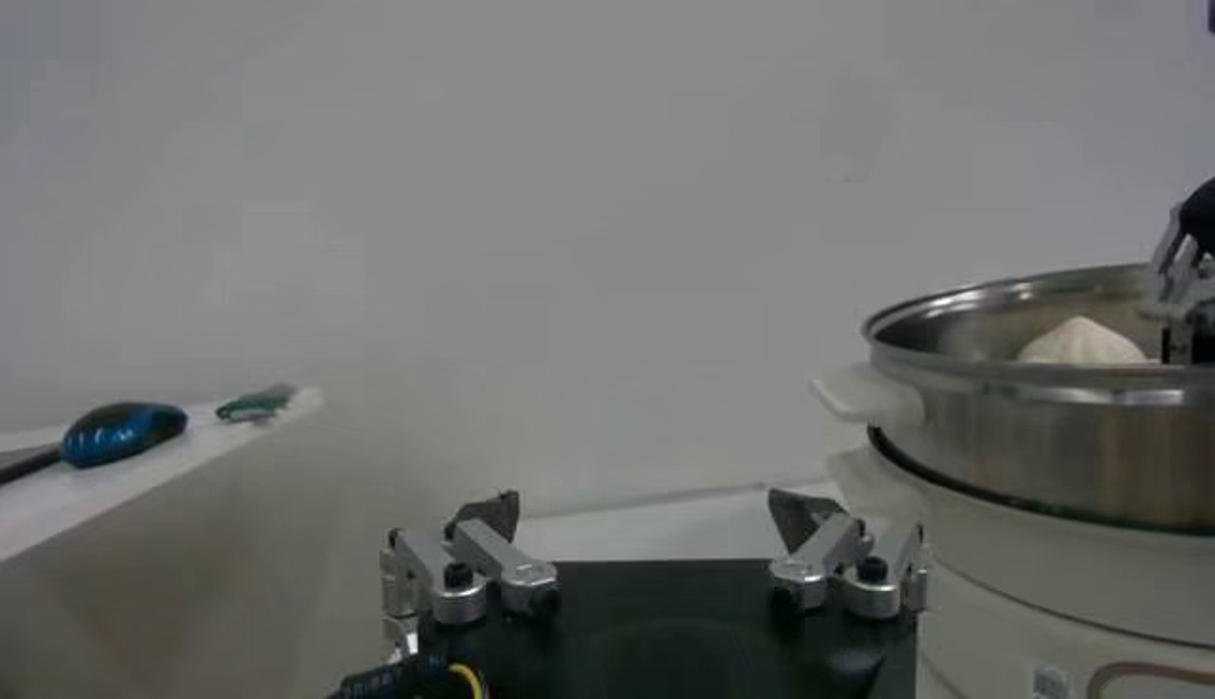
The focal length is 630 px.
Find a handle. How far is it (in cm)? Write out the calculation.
Pixel: (866, 399)
Endpoints: (810, 387), (922, 401)
Apparent size = sqrt((922 - 810)^2 + (401 - 387)^2) = 113 px
Real size ≈ 7.0 cm
Distance from the camera = focal length * real size / apparent size = 630 * 7.0 / 113 = 39.0 cm
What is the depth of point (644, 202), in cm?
65.6
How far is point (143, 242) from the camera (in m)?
0.685
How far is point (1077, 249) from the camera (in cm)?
64.0
